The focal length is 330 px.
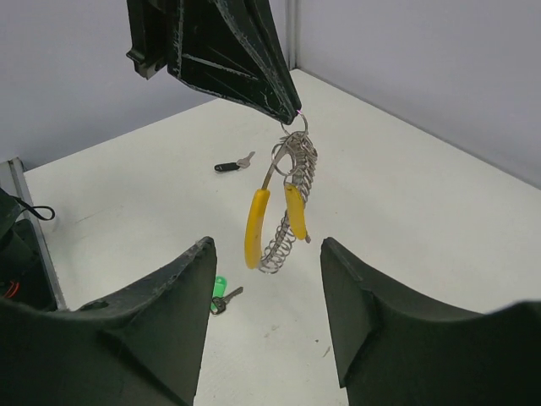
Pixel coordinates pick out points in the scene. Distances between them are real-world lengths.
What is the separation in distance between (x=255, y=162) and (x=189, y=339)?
0.545 meters

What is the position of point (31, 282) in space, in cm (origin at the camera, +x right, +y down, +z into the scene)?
(-33.5, 10.8, 45.5)

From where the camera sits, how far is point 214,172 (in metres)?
0.613

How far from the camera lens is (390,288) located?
0.088 metres

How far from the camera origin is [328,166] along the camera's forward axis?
614 millimetres

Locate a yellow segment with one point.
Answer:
(257, 227)

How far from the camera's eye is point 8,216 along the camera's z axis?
0.411 m

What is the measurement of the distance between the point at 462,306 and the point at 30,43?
2.656ft

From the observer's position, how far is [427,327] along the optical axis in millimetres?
49

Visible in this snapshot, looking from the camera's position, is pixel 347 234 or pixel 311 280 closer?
pixel 311 280

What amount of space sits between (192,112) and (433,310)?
773 mm

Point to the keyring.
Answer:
(288,233)

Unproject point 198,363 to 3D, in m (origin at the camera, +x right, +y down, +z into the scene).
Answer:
(-0.025, 0.054, 0.113)

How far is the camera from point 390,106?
750 mm

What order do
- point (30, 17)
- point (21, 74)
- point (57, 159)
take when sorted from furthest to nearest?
1. point (57, 159)
2. point (21, 74)
3. point (30, 17)

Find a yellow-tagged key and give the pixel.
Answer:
[294,211]

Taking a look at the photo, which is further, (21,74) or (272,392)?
(21,74)

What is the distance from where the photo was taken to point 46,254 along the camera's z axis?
49.3cm

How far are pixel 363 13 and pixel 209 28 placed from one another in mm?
641

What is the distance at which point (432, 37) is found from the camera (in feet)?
1.993
